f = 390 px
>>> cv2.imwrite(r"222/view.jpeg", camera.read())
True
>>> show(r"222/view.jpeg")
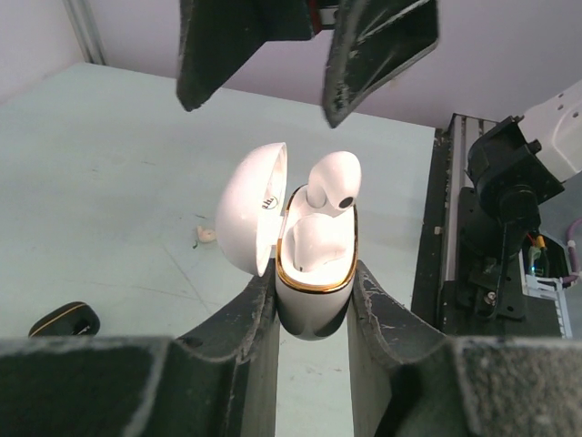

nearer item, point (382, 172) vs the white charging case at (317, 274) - the white charging case at (317, 274)
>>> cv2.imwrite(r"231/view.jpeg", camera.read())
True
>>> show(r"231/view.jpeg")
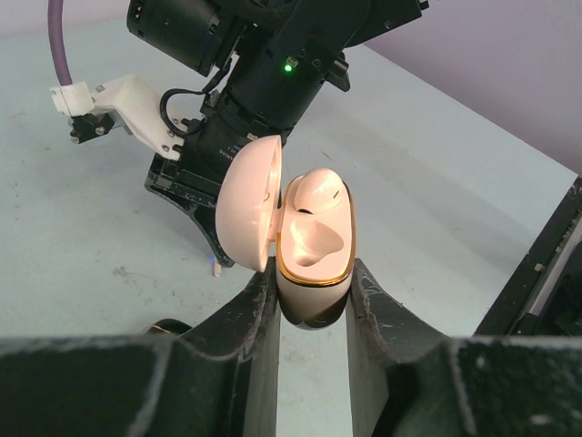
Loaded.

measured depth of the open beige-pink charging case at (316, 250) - 113 millimetres
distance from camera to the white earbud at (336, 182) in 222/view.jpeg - 117 millimetres
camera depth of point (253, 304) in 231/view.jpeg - 100 millimetres
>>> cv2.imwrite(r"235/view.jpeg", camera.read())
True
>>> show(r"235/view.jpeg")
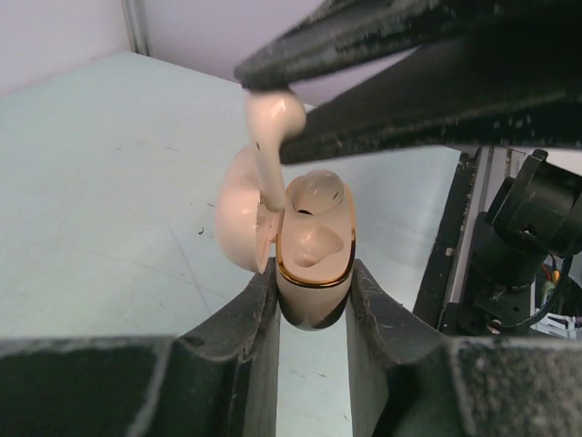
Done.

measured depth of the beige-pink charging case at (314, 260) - 109 millimetres
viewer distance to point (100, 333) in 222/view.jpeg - 384 millimetres
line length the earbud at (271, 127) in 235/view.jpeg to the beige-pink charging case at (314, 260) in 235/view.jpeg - 39 millimetres
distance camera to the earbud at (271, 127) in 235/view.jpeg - 89 millimetres
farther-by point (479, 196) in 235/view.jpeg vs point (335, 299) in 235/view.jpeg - 433 millimetres
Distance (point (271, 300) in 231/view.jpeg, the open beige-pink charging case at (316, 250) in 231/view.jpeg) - 19 millimetres
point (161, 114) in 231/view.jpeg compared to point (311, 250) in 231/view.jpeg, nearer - point (311, 250) in 231/view.jpeg
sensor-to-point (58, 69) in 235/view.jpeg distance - 728 millimetres
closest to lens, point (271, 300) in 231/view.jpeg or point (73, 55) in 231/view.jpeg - point (271, 300) in 231/view.jpeg
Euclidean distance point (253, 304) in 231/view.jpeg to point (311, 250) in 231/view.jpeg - 24 millimetres
